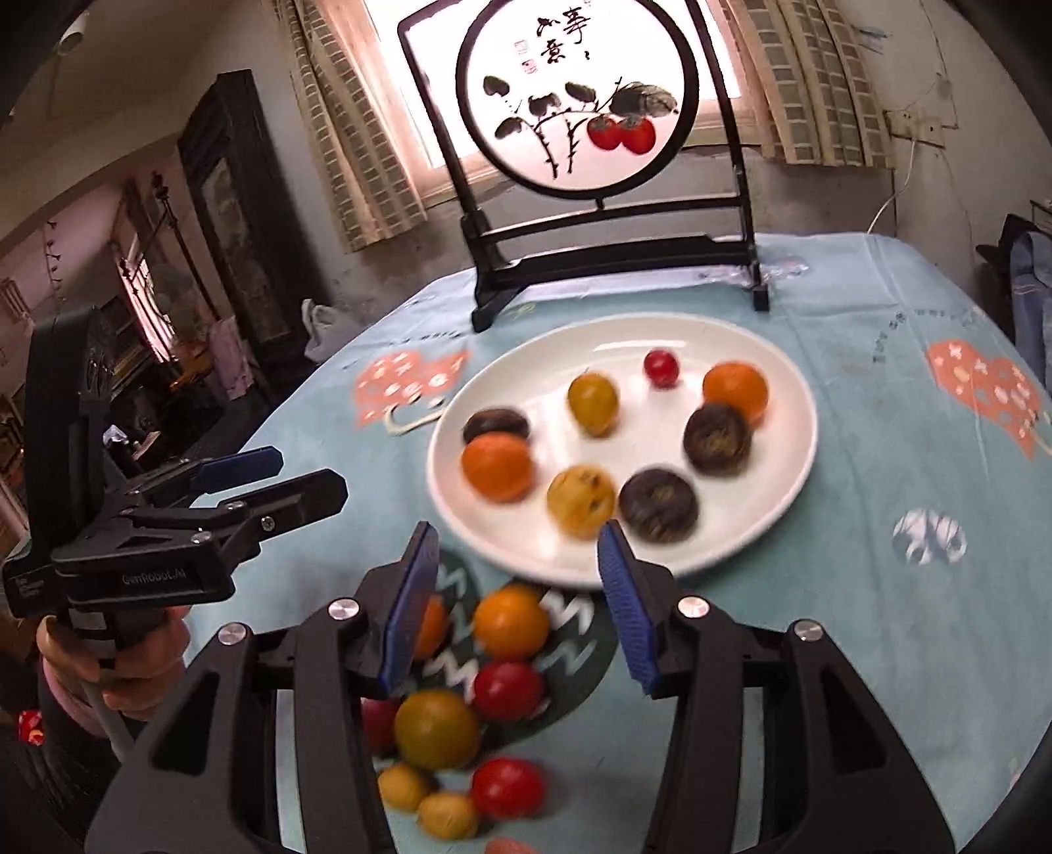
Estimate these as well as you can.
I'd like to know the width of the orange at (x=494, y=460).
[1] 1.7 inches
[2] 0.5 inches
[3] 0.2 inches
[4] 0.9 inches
1
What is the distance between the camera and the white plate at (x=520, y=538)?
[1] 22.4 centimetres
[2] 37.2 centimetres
1
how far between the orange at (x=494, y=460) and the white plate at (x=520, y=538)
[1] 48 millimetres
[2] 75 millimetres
1
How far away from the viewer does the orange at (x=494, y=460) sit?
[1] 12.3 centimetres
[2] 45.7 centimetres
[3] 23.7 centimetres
3
